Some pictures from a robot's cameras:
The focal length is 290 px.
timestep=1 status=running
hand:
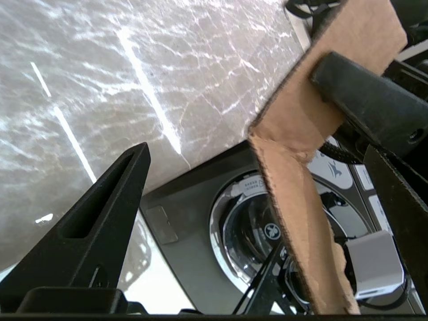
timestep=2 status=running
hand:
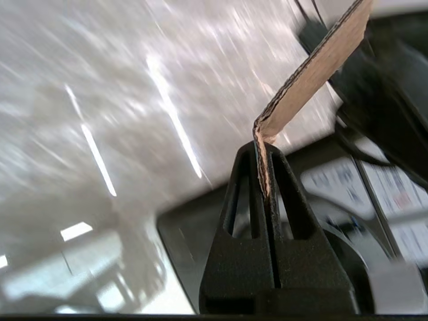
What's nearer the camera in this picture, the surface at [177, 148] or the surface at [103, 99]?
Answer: the surface at [103, 99]
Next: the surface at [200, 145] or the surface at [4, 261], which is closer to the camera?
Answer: the surface at [4, 261]
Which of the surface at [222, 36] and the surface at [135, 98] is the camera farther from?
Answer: the surface at [222, 36]
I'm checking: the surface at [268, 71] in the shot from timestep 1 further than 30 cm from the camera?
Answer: yes
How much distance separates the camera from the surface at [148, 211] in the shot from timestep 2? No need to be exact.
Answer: approximately 24 cm
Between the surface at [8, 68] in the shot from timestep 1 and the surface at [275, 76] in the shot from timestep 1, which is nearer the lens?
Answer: the surface at [8, 68] in the shot from timestep 1
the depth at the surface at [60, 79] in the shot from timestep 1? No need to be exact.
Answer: approximately 23 cm
